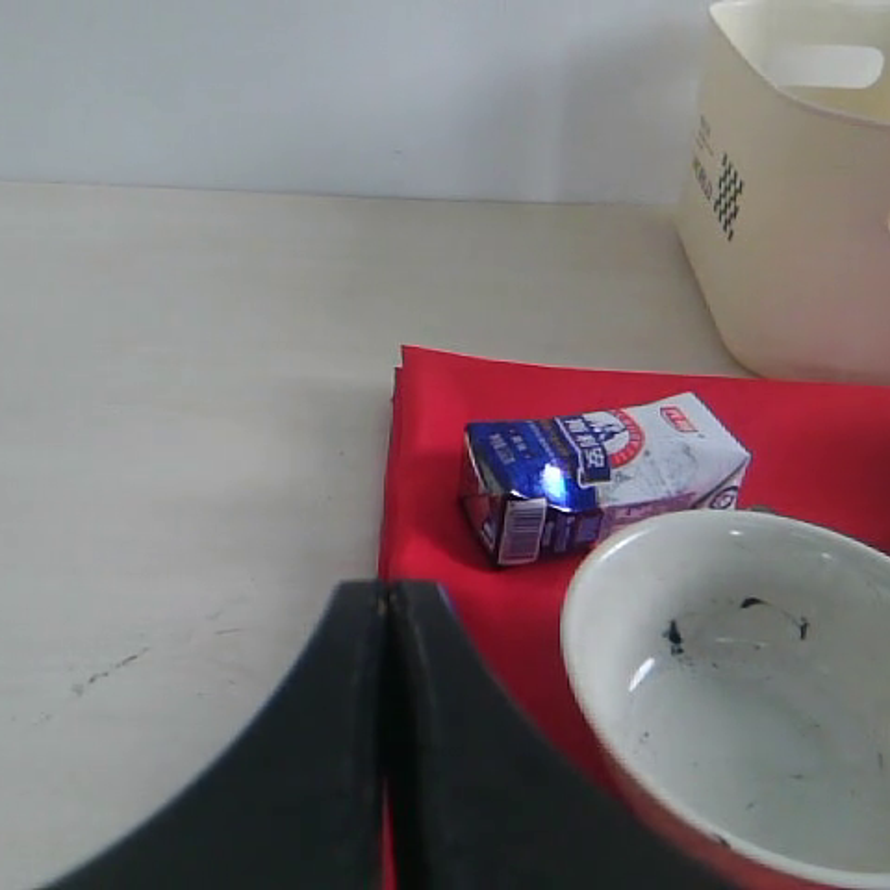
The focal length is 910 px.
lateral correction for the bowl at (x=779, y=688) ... right
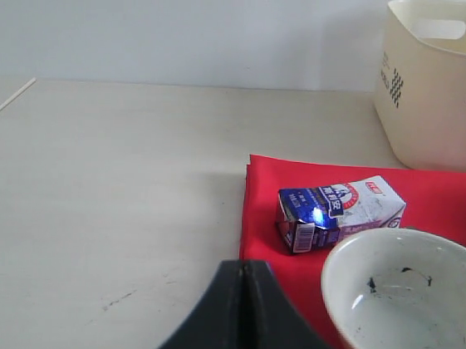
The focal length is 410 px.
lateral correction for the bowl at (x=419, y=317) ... right
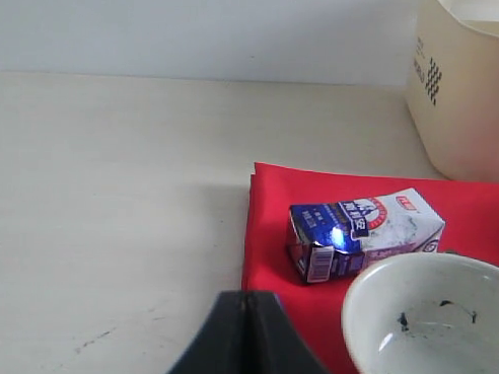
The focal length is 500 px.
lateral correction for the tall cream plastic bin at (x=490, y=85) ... right
